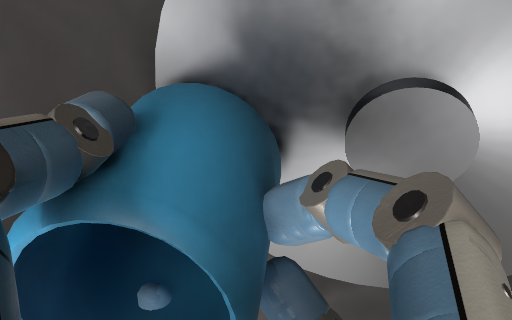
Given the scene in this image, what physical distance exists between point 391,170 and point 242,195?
2.11 inches

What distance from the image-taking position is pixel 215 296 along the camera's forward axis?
12.6 centimetres

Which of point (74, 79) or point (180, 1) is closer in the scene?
point (180, 1)

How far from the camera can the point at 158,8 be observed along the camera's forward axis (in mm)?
141

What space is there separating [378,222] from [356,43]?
62 mm

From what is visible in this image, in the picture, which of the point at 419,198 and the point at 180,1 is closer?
the point at 419,198

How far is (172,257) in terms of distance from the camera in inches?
5.70

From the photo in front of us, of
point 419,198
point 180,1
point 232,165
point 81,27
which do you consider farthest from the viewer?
point 81,27

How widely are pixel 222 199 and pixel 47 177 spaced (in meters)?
0.034

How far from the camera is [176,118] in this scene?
4.43 inches

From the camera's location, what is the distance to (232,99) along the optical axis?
0.133 m

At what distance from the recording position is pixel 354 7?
0.116 metres

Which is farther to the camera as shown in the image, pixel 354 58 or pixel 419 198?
pixel 354 58

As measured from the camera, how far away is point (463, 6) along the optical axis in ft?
0.363

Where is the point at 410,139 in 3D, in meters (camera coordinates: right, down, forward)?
(0.043, -0.006, 0.126)

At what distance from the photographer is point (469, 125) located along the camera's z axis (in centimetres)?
12.0

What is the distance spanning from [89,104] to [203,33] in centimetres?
4.9

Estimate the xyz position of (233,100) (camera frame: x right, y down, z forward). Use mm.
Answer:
(-7, -18, 132)

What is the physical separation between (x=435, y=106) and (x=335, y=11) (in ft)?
0.119

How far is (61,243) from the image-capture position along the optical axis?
0.115 meters

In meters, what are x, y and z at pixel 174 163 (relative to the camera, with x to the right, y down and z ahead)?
(-0.017, 0.001, 0.094)

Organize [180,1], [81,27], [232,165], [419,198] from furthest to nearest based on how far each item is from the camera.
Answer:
[81,27]
[180,1]
[232,165]
[419,198]

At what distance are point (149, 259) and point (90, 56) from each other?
73 millimetres
